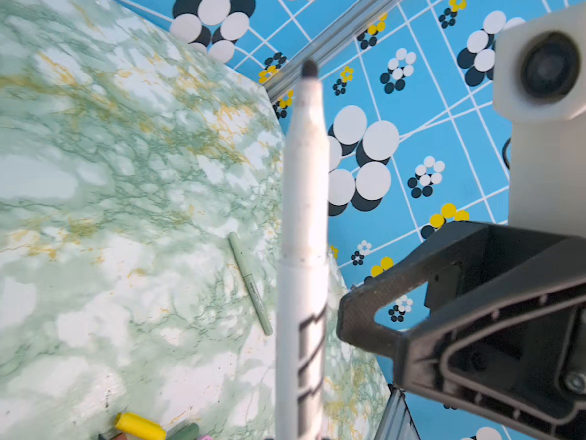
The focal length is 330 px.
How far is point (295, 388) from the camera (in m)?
0.065
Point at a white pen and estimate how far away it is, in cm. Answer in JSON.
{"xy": [302, 220], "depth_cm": 5.8}
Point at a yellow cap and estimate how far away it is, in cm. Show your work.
Pixel: (139, 428)
Edge pixels: (115, 417), (165, 437)
Size in pixels = sqrt((165 - 115)^2 + (437 - 417)^2) = 54 px
Real size ≈ 4.2 cm
Depth = focal length * real size / size in pixels = 330 * 4.2 / 54 = 25.7 cm
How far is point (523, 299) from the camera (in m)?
0.095
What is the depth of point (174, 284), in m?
0.347
